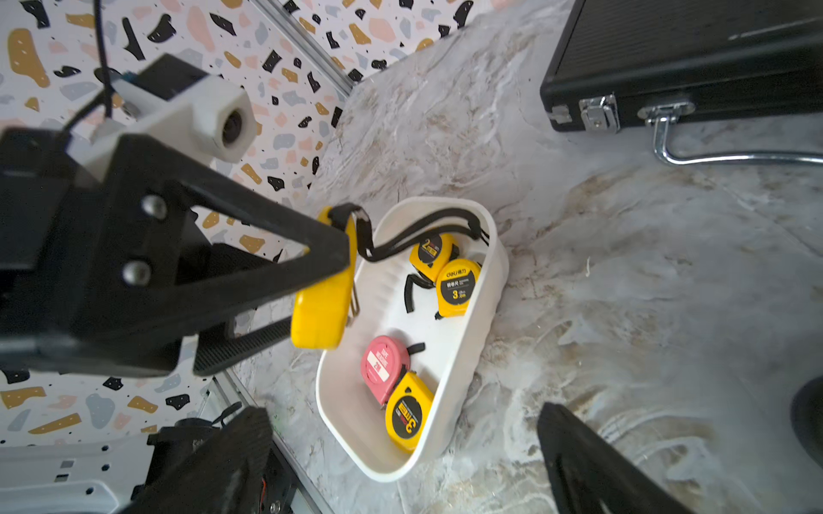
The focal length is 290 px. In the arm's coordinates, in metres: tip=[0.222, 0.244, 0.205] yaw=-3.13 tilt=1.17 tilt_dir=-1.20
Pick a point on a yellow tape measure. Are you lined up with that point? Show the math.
Yellow tape measure: pixel (317, 321)
Going straight down, the gripper lands at: (568, 440)
Gap right in the picture ≈ -0.029 m
Gap up in the picture ≈ 0.032 m
Picture right, in the arm's axes = (cos(yaw), sin(yaw)) = (cos(-3.13), sin(-3.13)) = (-1.000, -0.012)
Picture up, in the arm's axes = (-sin(yaw), cos(yaw)) = (0.012, -1.000)
Move = gap right · picture right + gap up · picture up = -0.029 · (-1.000, -0.012) + 0.032 · (0.012, -1.000) = (0.029, -0.032) m
New position = tip + move = (0.222, 0.244) + (0.029, -0.032) = (0.251, 0.212) m
Distance to move = √(0.029² + (-0.032)²) = 0.043 m
Lined up (within 0.02 m)? 0.043 ≥ 0.02, so no
